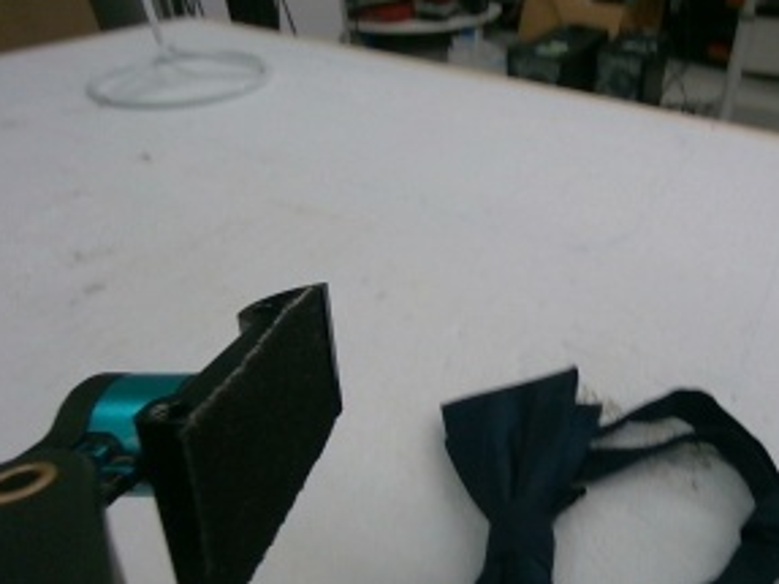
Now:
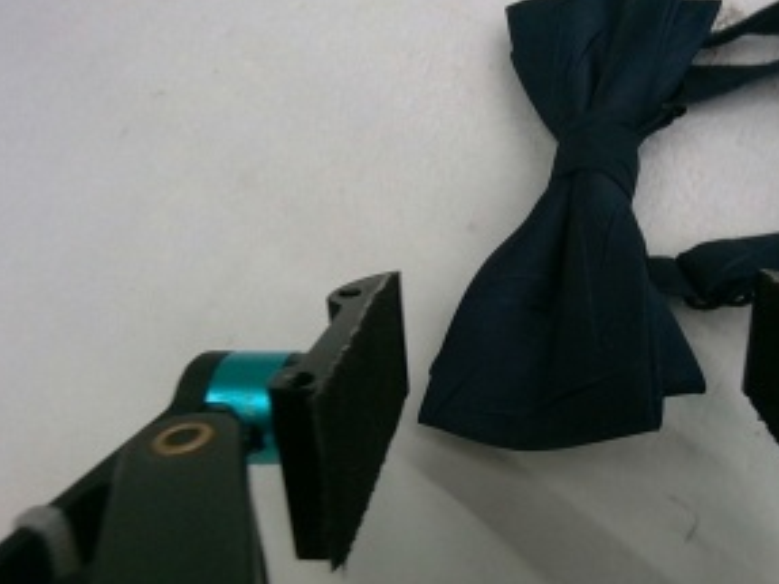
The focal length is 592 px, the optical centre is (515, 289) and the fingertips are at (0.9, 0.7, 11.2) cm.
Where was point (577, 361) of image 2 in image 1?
out of view
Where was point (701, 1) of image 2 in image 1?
[589, 406]
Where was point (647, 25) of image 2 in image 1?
[552, 429]
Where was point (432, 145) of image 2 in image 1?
[379, 523]
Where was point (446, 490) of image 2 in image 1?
out of view
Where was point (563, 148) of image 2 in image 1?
[494, 531]
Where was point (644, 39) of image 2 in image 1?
[551, 439]
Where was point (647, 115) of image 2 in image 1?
[557, 499]
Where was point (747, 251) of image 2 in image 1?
out of view
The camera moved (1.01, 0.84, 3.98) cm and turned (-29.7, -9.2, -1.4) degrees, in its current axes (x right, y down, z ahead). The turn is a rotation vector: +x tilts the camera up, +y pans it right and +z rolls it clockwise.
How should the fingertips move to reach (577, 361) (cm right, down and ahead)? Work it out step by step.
In image 1: out of view, so can't triangulate
Estimated depth ≈ 10.4 cm
Right of the camera = (x - centre x) · depth / focal length = (577 - 515) · 10.4 / 592 = 1.1 cm
Down from the camera = (y - centre y) · depth / focal length = (361 - 289) · 10.4 / 592 = 1.3 cm
From the fingertips = (right, down, depth) - fingertips = (1.1, 1.3, 10.4) - (0.9, 0.7, 11.2) = (0.2, 0.6, -0.8) cm
Would closing now pinch that exact spot? yes
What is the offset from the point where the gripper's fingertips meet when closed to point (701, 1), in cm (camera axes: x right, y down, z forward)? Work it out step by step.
In image 1: (589, 406)
Lens distortion: small
Without the rotation = (589, 406) rotated by (29.7, 9.2, 1.4) degrees = (696, 92)
Shift in y = 92 - 1 = 91 px
Pixels from centre = 92 - 289 = -197 px
Depth = (focal length · move down - pixels from centre · move ahead) / shift = (592 · 0.84 - (-197) · 3.98) / 91 = (497.28 - (-784.06)) / 91 = 1281.34 / 91 = 14.1 cm
Right of the camera = (x - centre x) · depth / focal length = (701 - 515) · 14.1 / 592 = 4.4 cm
Down from the camera = (y - centre y) · depth / focal length = (1 - 289) · 14.1 / 592 = -6.9 cm
From the fingertips = (right, down, depth) - fingertips = (4.4, -6.9, 14.1) - (0.9, 0.7, 11.2) = (3.5, -7.6, 2.9) cm
Would closing now pinch that exact spot? no
